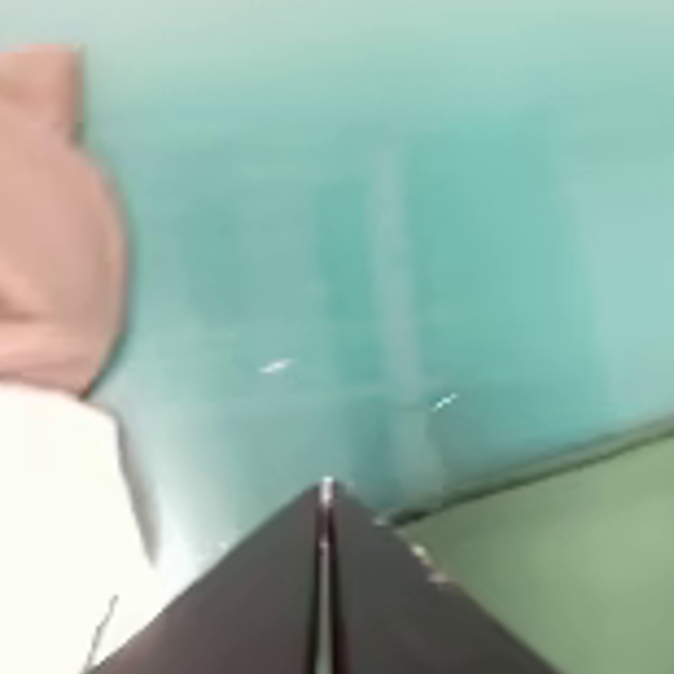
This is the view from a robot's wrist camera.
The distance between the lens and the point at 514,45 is 505 mm.
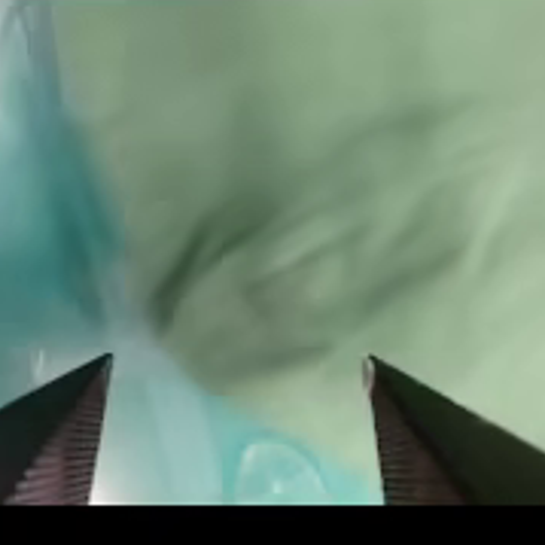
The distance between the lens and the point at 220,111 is 144 mm.
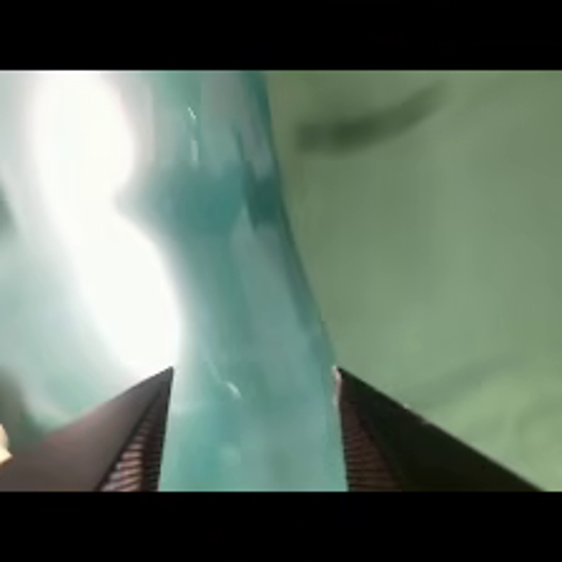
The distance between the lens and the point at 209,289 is 269 mm.
